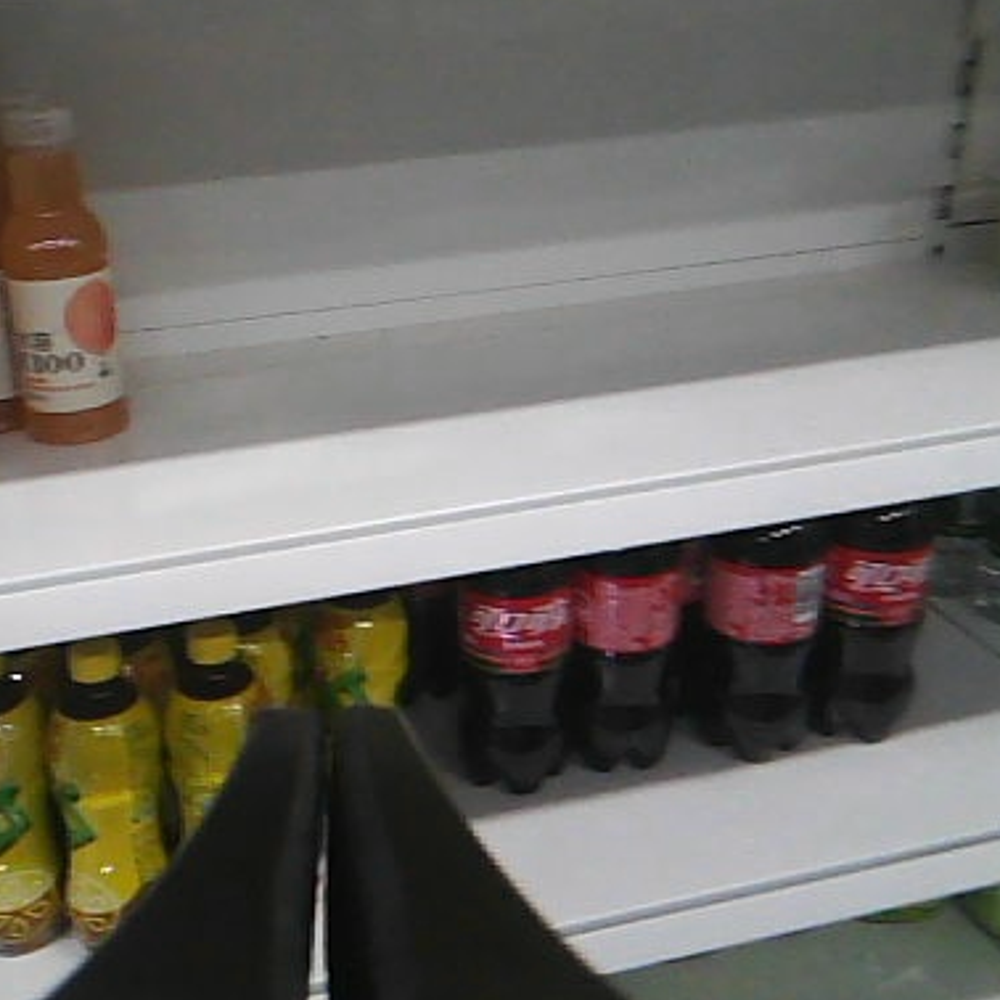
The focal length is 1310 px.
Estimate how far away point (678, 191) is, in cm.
101.5
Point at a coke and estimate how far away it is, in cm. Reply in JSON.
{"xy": [517, 612], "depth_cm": 87.7}
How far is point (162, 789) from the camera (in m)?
0.80
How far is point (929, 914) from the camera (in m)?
1.15
